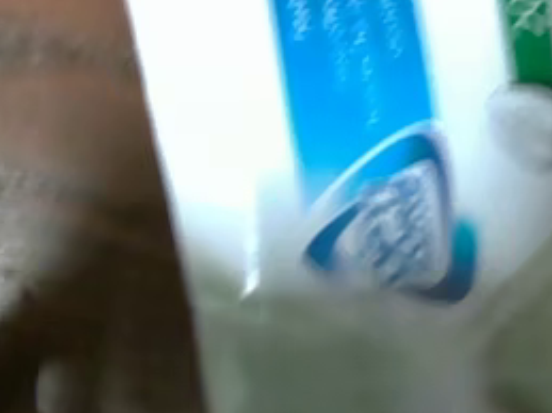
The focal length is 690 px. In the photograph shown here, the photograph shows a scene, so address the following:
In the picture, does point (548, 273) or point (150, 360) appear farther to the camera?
point (150, 360)

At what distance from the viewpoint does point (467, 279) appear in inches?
2.75

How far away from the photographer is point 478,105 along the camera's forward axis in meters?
0.07

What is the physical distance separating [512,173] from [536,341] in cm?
1.8

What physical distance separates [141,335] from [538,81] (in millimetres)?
64

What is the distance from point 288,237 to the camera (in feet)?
0.23

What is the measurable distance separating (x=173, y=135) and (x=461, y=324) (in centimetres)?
3.5

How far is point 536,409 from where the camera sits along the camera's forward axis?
7.1 cm

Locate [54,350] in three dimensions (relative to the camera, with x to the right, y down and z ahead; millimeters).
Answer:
(-31, 20, 101)

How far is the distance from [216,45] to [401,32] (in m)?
0.02

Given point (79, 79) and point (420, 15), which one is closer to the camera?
point (420, 15)

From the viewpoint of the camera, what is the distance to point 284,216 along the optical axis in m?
0.07

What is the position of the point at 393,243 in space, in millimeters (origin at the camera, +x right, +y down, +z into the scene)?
(12, 4, 70)

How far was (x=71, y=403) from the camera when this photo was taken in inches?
4.00

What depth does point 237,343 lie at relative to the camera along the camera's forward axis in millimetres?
73

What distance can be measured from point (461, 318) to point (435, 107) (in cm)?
2.2

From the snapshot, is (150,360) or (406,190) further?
(150,360)

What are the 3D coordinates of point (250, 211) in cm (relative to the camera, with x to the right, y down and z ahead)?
(-0.2, 0.0, 7.1)

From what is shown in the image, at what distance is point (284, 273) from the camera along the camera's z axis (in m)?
0.07

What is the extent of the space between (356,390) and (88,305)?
0.04 metres

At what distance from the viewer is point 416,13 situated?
6.8 cm
